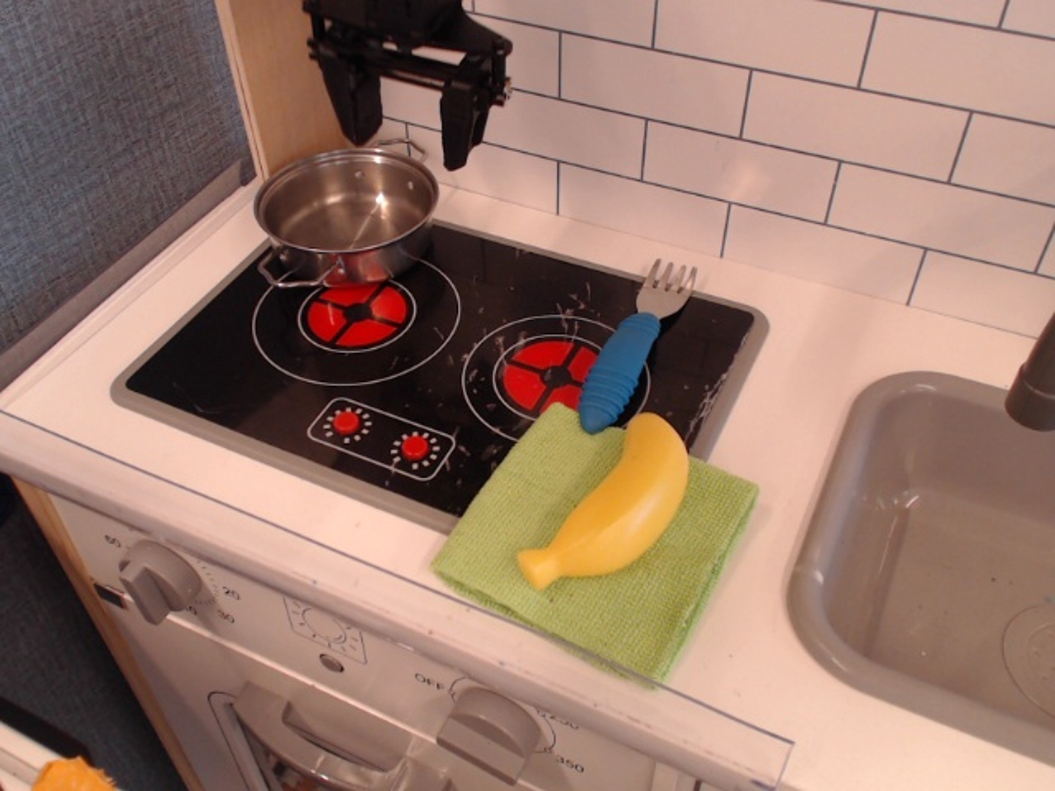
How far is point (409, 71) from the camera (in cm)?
46.6
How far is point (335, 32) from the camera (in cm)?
46.9
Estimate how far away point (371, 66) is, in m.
0.47
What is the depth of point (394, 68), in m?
0.47
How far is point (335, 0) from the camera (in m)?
0.47
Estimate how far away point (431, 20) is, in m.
0.45
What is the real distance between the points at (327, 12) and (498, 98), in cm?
8.8
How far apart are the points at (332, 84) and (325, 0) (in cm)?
3.7
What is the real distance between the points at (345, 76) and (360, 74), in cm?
1.2
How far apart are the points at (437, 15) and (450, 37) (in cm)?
1.4
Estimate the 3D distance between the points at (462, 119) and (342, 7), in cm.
7.6
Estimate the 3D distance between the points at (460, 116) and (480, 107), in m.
0.01
